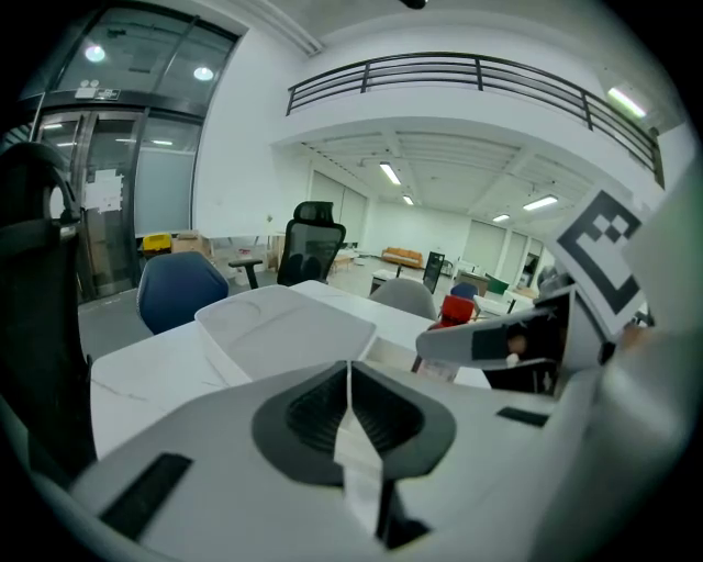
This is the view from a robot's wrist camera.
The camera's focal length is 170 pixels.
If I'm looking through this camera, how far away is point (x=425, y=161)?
8.1 feet
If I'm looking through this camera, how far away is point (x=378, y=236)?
19.6 feet
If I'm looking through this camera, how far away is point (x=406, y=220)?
17.8 feet
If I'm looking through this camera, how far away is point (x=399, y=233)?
18.5 feet
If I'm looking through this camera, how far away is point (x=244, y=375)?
0.5 feet
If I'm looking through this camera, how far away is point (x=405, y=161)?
8.9 feet
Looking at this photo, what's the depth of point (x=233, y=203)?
6.9 feet
